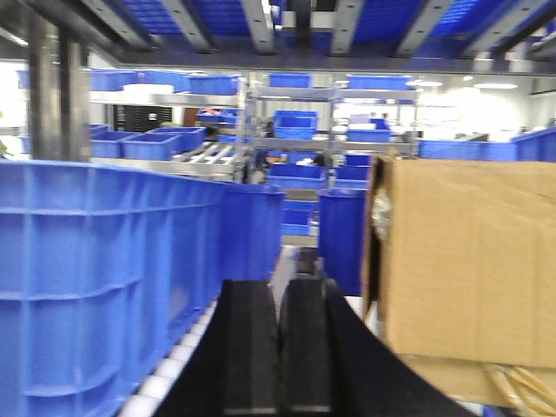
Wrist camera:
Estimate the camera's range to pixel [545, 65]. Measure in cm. 102.1 cm
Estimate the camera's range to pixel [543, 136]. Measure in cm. 87.9 cm
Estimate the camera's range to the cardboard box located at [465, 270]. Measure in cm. 35.3 cm
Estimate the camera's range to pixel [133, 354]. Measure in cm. 32.3 cm
